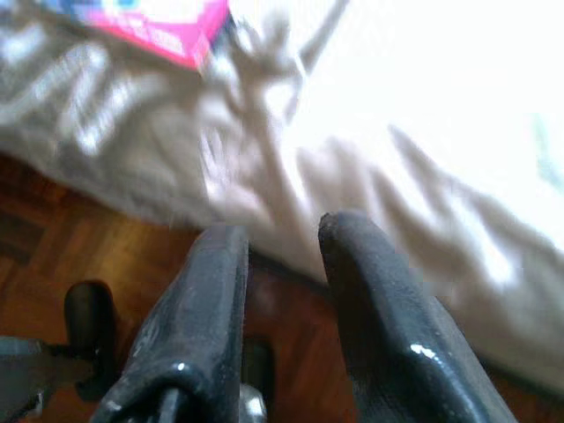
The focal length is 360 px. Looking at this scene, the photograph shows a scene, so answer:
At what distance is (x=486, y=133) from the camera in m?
0.21

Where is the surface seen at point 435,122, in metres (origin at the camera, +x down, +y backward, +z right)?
(-0.053, -0.214, 0.095)

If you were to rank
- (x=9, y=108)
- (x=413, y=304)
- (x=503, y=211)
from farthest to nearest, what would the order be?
(x=9, y=108) > (x=503, y=211) > (x=413, y=304)

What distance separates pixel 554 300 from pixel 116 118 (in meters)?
0.31

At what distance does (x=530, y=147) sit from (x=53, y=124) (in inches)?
12.52

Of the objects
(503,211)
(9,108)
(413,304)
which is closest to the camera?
(413,304)

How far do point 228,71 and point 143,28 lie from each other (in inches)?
2.31

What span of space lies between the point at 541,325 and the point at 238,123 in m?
0.24

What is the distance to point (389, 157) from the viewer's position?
21.5cm

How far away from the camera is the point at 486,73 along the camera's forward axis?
21.7cm

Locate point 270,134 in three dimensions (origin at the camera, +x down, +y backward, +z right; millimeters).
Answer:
(-48, -227, -7)

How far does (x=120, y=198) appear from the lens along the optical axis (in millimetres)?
317

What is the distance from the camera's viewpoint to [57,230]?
0.68m

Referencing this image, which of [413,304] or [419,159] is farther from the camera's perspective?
[419,159]

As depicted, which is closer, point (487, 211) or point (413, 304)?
point (413, 304)

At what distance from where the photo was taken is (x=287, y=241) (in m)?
0.26

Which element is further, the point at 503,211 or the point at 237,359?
the point at 503,211

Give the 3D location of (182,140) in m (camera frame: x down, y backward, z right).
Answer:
(-0.047, -0.241, -0.068)

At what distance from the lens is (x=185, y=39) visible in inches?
8.56

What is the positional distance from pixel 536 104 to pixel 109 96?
0.27m

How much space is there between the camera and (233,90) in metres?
0.23

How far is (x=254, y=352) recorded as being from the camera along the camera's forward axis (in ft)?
2.08

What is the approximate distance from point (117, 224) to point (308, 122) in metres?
0.57
